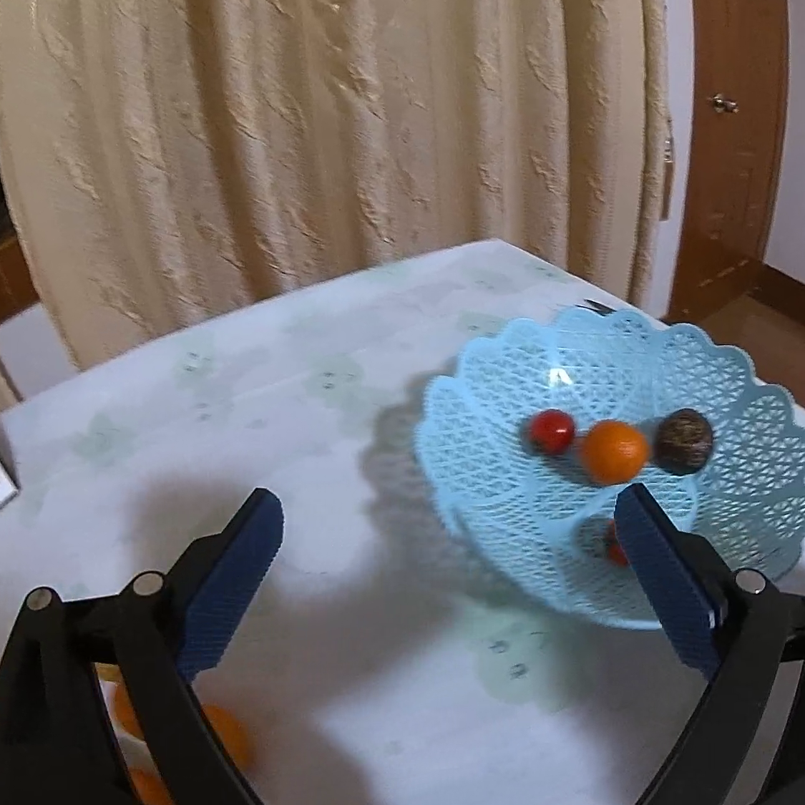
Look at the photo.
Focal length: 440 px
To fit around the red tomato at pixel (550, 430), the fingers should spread 0.027 metres.
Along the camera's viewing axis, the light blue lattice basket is 0.222 metres out.
